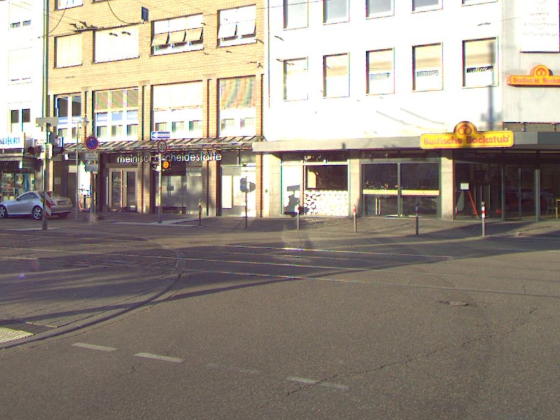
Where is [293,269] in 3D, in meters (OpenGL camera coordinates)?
(0.17, -0.91, -10.20)

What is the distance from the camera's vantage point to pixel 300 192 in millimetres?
27434

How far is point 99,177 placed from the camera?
32.3 meters

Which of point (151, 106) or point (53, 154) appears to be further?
point (53, 154)

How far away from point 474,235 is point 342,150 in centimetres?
958

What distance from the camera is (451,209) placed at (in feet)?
83.1

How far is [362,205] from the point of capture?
27.1 m

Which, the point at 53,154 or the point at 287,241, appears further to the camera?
the point at 53,154

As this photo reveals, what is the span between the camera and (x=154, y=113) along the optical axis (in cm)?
3034

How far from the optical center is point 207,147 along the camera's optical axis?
28984 millimetres

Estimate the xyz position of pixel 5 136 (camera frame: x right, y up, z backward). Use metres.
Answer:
(-14.89, 3.79, -31.55)

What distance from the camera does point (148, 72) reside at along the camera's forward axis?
2998cm

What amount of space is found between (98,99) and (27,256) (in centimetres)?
2260

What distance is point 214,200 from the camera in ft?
95.6

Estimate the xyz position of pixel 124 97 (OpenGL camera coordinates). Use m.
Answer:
(-7.99, 5.57, -30.80)

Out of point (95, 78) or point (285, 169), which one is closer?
point (285, 169)

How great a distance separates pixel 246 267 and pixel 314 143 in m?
17.5

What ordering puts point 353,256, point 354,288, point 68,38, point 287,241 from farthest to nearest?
point 68,38
point 287,241
point 353,256
point 354,288

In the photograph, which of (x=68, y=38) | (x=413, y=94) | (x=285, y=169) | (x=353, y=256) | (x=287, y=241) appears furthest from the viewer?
(x=68, y=38)

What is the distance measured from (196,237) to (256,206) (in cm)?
1333

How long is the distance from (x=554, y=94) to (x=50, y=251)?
793 inches

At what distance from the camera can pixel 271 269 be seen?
10022 mm

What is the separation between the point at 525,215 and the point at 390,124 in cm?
572
